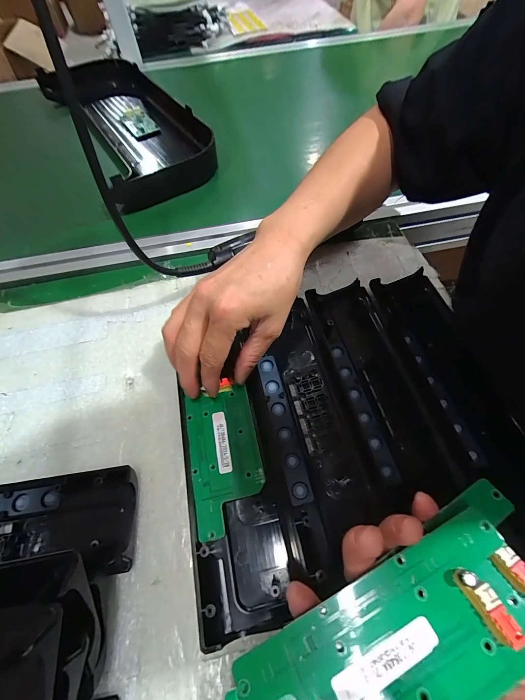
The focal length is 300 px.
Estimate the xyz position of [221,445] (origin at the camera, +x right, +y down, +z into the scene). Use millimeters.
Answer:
(-33, 77, 241)

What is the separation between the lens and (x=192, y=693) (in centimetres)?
17.9

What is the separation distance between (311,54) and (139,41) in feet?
1.368

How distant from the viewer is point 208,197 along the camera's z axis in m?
0.469

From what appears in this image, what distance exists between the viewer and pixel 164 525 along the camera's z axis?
8.84 inches

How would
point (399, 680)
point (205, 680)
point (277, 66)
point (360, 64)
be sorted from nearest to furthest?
point (399, 680), point (205, 680), point (277, 66), point (360, 64)

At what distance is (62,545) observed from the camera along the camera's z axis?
219 millimetres

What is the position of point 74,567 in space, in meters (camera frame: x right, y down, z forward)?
(-0.105, 0.122, 0.167)

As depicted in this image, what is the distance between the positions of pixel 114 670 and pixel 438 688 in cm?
18.7

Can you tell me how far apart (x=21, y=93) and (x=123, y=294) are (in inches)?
28.01

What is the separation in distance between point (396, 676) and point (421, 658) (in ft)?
0.041

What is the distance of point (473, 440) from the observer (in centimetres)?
23.6

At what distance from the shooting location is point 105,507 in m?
0.232

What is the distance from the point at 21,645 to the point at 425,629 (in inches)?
7.21

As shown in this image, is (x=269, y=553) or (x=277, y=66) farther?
(x=277, y=66)

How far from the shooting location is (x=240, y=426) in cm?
24.8

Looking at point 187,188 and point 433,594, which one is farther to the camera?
point 187,188

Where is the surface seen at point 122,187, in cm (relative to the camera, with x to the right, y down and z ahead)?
(-18.5, -21.5, 39.3)

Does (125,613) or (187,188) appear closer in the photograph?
(125,613)

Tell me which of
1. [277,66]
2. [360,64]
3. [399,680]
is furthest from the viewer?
[360,64]

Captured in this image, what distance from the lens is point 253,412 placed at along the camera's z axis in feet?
0.842

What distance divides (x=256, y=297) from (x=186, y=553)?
19.0 centimetres

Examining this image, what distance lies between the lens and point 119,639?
0.194m
